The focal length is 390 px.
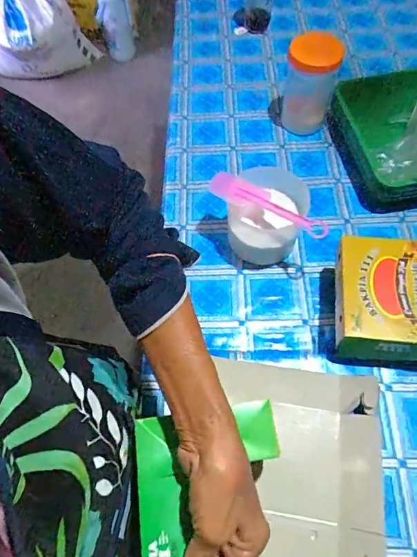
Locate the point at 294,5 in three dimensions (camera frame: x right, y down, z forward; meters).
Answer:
(0.206, -0.652, 0.937)

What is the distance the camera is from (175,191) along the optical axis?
0.755 metres

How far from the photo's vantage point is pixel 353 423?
49.2 centimetres

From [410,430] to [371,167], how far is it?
472mm

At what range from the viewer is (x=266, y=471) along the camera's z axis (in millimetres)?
493

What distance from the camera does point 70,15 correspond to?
185.2 centimetres

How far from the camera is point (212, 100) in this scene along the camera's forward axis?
0.887 metres

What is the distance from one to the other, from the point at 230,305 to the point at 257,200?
0.572ft

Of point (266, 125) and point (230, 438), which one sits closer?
point (230, 438)

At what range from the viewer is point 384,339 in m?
0.493

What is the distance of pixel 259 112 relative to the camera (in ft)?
2.793

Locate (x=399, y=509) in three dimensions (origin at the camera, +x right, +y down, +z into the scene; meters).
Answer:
(0.229, 0.278, 0.470)

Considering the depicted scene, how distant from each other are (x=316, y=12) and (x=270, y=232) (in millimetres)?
693

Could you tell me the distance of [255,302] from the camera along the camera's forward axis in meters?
0.648

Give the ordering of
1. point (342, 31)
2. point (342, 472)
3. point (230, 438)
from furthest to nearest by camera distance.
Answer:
point (342, 31) → point (342, 472) → point (230, 438)

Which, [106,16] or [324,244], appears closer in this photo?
[324,244]

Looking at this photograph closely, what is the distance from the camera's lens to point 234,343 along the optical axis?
615 millimetres

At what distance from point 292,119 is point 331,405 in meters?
0.598

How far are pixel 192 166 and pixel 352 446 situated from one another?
22.89 inches

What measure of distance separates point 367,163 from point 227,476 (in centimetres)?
65.8

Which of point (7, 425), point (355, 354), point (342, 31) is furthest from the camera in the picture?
point (342, 31)

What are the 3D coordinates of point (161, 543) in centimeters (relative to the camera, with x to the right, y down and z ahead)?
(-3.8, 21.3, 31.5)

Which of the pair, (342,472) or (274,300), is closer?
(342,472)
